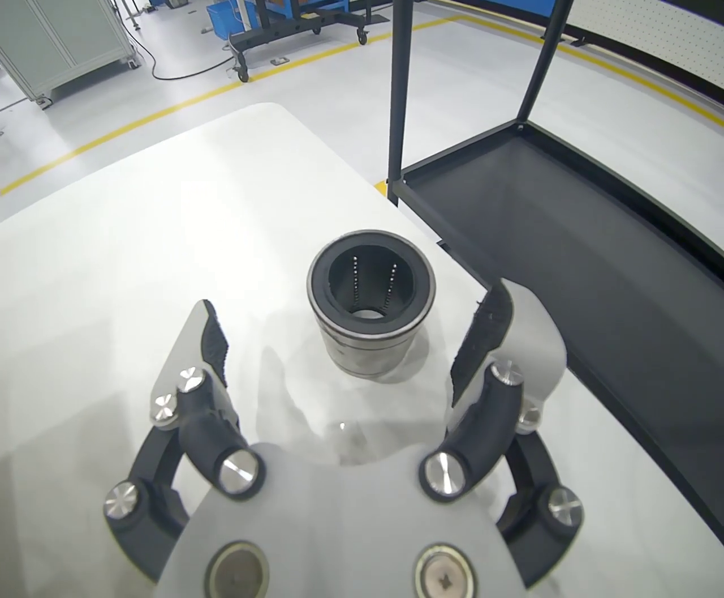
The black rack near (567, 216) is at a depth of 45.3 centimetres.
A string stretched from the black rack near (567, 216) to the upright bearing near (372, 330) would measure 53.9 centimetres.
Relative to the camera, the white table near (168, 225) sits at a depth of 22.1 centimetres.
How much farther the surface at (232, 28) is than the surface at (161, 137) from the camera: 65.0 centimetres.
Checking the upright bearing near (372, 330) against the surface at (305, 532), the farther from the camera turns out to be the upright bearing near (372, 330).
